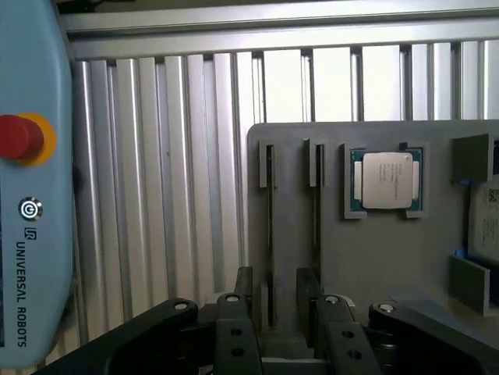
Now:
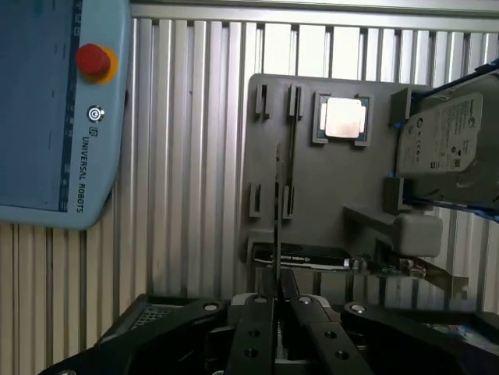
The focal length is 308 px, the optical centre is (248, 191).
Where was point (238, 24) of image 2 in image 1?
[226, 56]
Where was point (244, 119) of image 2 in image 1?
[245, 188]
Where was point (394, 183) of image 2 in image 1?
[470, 272]
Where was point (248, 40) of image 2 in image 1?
[241, 75]
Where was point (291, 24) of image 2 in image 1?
[301, 49]
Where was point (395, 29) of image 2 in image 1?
[451, 42]
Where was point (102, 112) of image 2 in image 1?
[40, 206]
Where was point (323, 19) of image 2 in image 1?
[346, 37]
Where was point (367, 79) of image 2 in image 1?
[416, 116]
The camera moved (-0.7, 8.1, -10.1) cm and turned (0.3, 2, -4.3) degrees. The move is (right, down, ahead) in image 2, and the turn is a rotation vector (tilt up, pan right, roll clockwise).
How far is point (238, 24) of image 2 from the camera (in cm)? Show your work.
Match in image 1: (226, 56)
Lens distortion: small
Corrected for the turn = (226, 56) rotated by (-0.3, -2, 4.3) degrees = (225, 56)
Shift in y = 56 - 24 = 32 px
Pixels from centre = 56 - 191 = -135 px
Depth = (focal length · move down - pixels from centre · move ahead) / shift = (308 · 8.1 - (-135) · (-10.1)) / 32 = (2494.8 - 1363.5) / 32 = 1131.3 / 32 = 35.4 cm
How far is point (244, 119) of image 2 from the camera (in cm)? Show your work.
Match in image 1: (245, 188)
Lens distortion: small
Corrected for the turn = (245, 188) rotated by (-0.3, -2, 4.3) degrees = (234, 189)
Shift in y = 189 - 119 = 70 px
Pixels from centre = 189 - 191 = -2 px
Depth = (focal length · move down - pixels from centre · move ahead) / shift = (308 · 8.1 - (-2) · (-10.1)) / 70 = (2494.8 - 20.2) / 70 = 2474.6 / 70 = 35.4 cm
